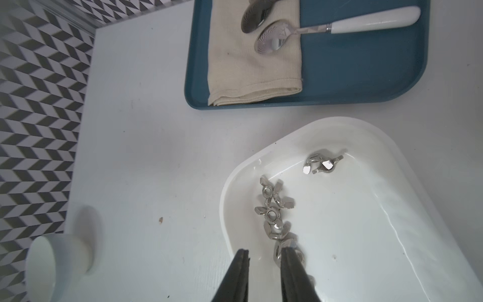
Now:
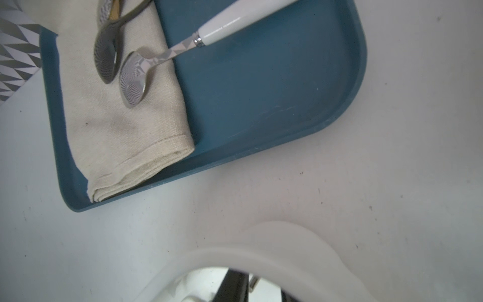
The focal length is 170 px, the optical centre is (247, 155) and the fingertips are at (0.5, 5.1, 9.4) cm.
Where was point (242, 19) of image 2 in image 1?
[361, 26]
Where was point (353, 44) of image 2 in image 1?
[417, 62]
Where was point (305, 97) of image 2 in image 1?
[379, 82]
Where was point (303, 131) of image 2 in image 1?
[373, 98]
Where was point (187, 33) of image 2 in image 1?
[315, 21]
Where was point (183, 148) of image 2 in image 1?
[297, 87]
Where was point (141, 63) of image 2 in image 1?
[285, 29]
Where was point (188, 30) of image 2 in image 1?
[315, 19]
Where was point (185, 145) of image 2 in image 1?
[299, 86]
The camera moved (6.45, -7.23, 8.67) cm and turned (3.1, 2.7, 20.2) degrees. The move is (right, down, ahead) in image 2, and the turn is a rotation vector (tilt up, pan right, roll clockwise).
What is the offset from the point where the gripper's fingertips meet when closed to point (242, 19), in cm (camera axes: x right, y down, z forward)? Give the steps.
Same point in image 1: (361, 26)
Lens distortion: small, but non-square pixels can throw off triangulation
Depth by eye ≈ 10.2 cm
Right of the camera ≈ -0.3 cm
Down from the camera ≈ -7.7 cm
From the fingertips = (right, down, depth) - fingertips = (-0.3, -7.7, 10.2) - (0.5, 5.1, 9.4) = (-0.8, -12.8, 0.8) cm
Between the fingers? no
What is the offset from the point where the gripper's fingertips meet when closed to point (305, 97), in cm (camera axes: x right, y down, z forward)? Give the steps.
Same point in image 1: (379, 82)
Lens distortion: small, but non-square pixels can throw off triangulation
Depth by eye ≈ 10.3 cm
Right of the camera ≈ 3.5 cm
Down from the camera ≈ -3.3 cm
From the fingertips = (right, down, depth) - fingertips = (3.5, -3.3, 10.3) - (0.5, 5.1, 9.4) = (3.0, -8.4, 0.9) cm
Between the fingers? no
